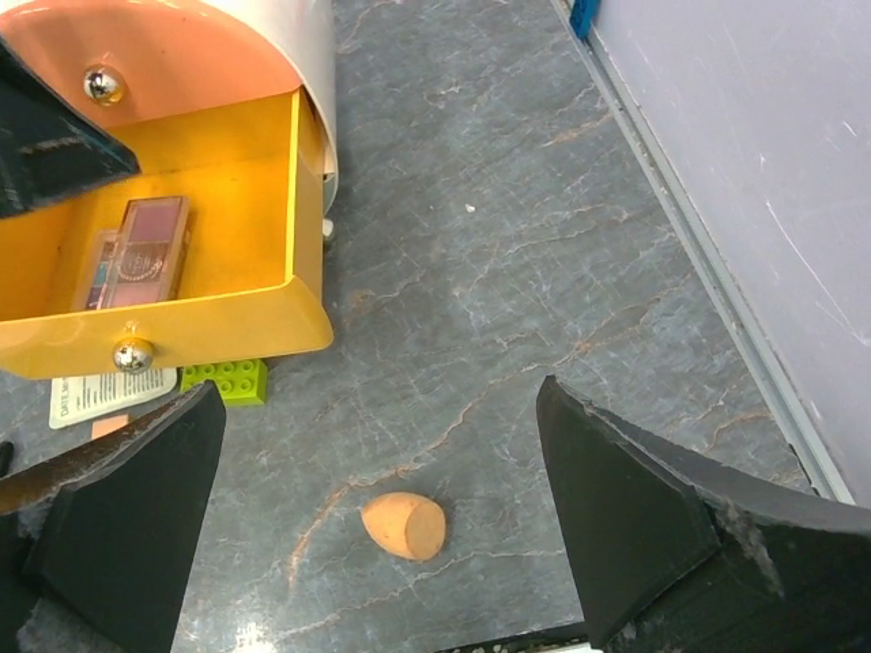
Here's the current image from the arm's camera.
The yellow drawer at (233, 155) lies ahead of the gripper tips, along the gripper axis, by 0.293 m.
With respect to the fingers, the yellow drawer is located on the left.
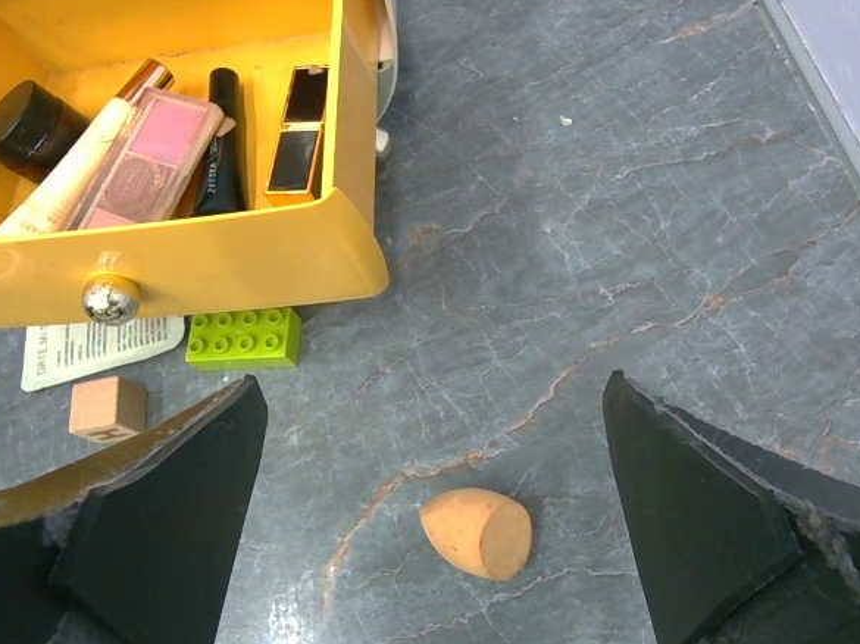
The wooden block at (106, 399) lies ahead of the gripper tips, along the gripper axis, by 0.113 m.
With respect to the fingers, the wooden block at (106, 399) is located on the left.
